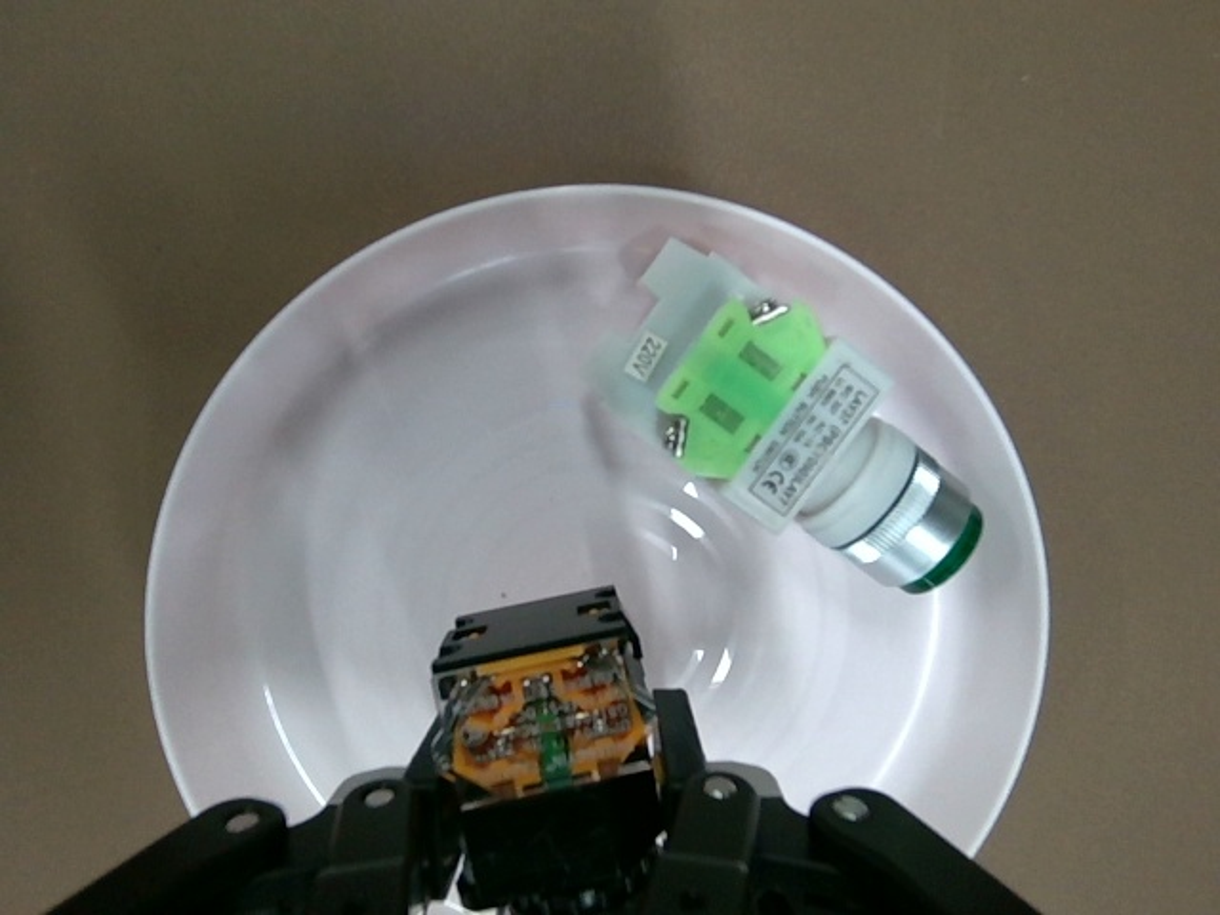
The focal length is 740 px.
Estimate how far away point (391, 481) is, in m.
0.161
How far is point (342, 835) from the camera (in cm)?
10.5
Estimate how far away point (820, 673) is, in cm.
17.1
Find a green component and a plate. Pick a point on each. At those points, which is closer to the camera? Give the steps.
Green component: at (734, 382), depth: about 13.4 cm
Plate: at (405, 466), depth: about 16.1 cm
Compare the depths: 13.4 < 16.1
Closer to the camera: green component
